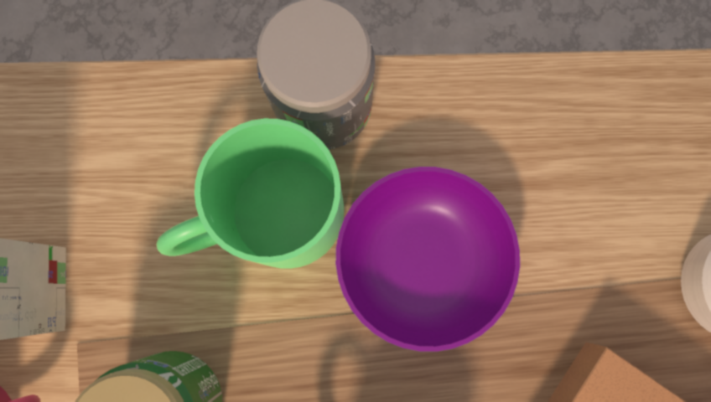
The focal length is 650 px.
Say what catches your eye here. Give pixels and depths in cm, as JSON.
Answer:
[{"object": "jar", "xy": [318, 69], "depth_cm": 35.3}, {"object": "bowl", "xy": [428, 259], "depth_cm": 43.9}]

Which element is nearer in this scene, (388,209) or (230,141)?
(230,141)

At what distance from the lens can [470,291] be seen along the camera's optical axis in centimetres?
43.2

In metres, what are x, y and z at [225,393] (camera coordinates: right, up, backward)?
(-0.086, -0.127, -0.431)

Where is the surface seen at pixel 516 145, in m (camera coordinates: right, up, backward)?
(0.112, 0.039, -0.454)

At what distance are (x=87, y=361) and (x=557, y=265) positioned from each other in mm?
321

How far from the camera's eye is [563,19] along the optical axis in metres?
1.301

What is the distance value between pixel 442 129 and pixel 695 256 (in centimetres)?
18.6

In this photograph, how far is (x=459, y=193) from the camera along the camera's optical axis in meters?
0.430

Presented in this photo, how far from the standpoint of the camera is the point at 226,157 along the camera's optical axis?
379 millimetres

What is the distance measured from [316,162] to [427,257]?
98 millimetres

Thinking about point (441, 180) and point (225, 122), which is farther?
point (225, 122)

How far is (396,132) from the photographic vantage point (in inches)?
17.95

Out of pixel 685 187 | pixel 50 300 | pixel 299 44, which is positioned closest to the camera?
pixel 299 44

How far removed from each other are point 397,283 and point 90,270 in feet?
0.686

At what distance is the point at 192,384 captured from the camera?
372mm

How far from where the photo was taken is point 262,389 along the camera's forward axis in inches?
16.98

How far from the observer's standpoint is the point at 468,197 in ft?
1.404
